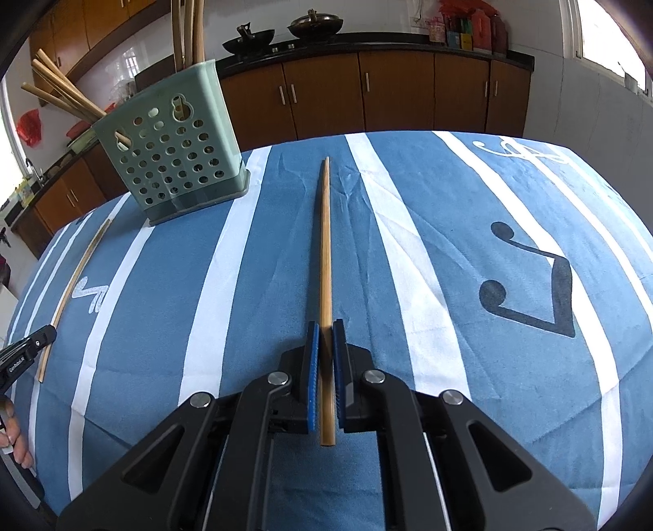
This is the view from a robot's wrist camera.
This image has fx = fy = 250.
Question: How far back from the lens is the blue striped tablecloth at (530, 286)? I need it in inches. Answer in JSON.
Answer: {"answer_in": 5.2}

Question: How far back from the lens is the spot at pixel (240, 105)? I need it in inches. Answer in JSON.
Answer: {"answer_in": 41.9}

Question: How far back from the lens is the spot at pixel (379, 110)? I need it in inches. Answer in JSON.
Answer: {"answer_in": 45.1}

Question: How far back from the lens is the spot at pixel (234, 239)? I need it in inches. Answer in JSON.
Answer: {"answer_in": 7.8}

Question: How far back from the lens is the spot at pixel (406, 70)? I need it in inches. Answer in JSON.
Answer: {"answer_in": 37.8}

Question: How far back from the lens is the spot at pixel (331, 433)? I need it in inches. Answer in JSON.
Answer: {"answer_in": 3.7}

